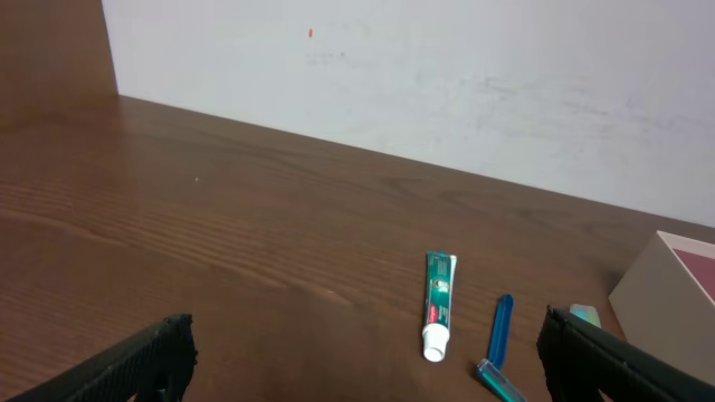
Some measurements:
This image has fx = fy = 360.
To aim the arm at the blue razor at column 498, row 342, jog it 119 millimetres right and 173 millimetres down.
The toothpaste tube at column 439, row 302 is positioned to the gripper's right.
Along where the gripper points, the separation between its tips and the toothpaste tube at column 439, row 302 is 175 millimetres.
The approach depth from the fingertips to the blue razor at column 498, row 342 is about 155 millimetres.
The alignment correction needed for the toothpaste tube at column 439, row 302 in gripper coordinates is 69 millimetres right and 146 millimetres down.
